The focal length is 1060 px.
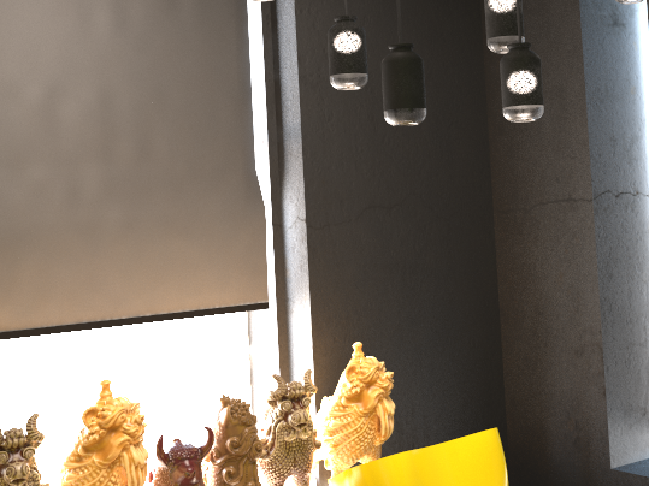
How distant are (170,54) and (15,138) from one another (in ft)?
2.52

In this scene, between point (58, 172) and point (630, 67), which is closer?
point (58, 172)

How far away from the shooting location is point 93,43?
175 inches

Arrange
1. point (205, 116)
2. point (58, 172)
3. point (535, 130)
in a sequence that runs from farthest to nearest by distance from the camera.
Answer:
point (535, 130) → point (205, 116) → point (58, 172)

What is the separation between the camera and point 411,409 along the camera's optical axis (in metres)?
5.05

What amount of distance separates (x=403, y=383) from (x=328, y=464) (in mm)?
742

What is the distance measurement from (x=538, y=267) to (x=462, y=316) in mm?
448

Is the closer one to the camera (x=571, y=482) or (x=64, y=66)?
(x=64, y=66)

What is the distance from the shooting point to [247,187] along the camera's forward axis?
15.9 feet

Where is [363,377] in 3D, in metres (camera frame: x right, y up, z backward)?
(0.16, -0.53, -4.32)

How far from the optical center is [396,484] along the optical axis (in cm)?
364

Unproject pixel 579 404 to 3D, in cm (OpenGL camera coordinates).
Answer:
(118, -75, -493)

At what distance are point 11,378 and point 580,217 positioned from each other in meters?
2.56

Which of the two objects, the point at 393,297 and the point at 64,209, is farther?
the point at 393,297

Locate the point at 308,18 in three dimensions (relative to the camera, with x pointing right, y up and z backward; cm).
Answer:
(-7, 101, -476)

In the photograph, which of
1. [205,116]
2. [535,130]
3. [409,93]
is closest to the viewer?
[409,93]

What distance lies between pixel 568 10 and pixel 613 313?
1.41m

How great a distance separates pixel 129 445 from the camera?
149 inches

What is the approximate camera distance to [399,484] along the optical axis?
3642 millimetres

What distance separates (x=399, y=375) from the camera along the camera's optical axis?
197 inches

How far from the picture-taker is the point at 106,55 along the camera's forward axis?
14.7 feet

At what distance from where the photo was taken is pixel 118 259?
14.8ft

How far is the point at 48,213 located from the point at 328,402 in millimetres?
1355
